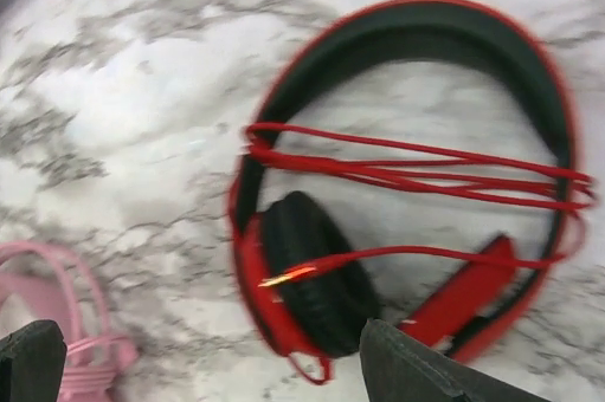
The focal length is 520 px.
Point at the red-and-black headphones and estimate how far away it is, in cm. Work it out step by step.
Location: (310, 296)
Endpoints: (229, 213), (577, 155)
Size in the image = √((577 - 229)² + (213 - 155)²) = 353 px
Real size ≈ 16.6 cm
Depth = focal length · real size / size in the image = 520 · 16.6 / 353 = 24.5 cm
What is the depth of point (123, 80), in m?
0.38
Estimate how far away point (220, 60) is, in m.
0.34
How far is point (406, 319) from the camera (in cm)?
21.0
